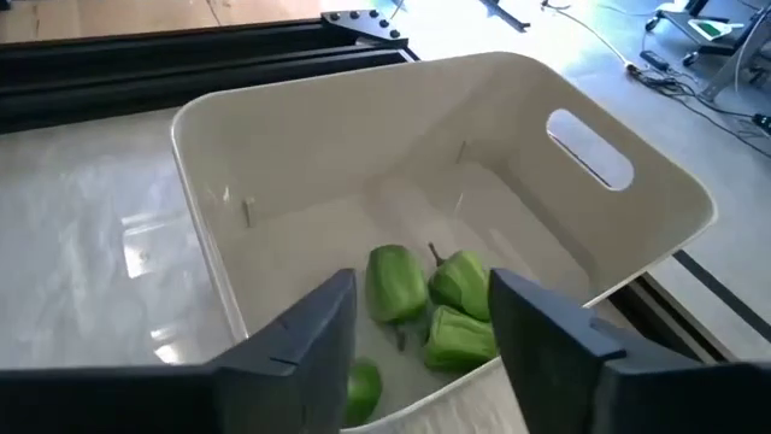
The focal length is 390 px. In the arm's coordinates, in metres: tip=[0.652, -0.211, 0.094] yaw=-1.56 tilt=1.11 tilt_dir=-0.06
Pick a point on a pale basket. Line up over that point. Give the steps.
Pale basket: pixel (398, 133)
Spot straight below the gripper: (389, 391)
Offset right in the image ~ -0.002 m
Offset up in the image ~ 0.130 m
Image right, in the arm's axes = (cos(yaw), sin(yaw)) = (cos(-1.56), sin(-1.56)) = (0.011, -1.000)
Image up, in the arm's axes = (-sin(yaw), cos(yaw)) = (1.000, 0.011)
Move = offset right * image right + offset up * image up = -0.002 * (0.011, -1.000) + 0.130 * (1.000, 0.011) = (0.130, 0.003) m
Target = tip + move = (0.652, -0.211) + (0.130, 0.003) = (0.782, -0.208) m
Length of the move = sqrt(0.130**2 + 0.003**2) = 0.130 m
Already lined up (within 0.02 m)? 0.130 >= 0.02, so no
